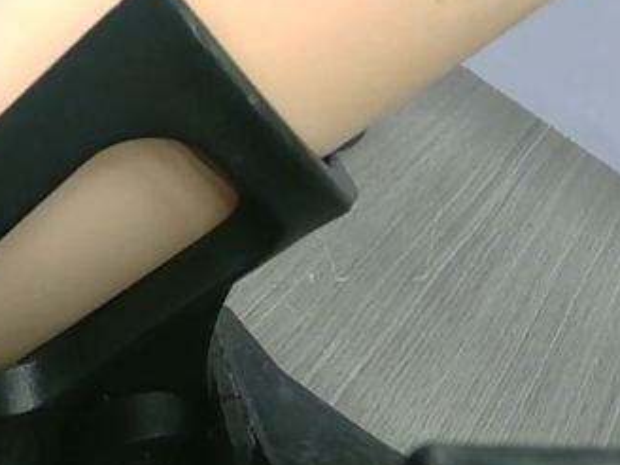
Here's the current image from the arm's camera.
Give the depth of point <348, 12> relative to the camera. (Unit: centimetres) 6.2 cm
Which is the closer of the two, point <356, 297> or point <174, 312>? point <174, 312>
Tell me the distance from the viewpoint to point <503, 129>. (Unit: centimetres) 58.7 cm
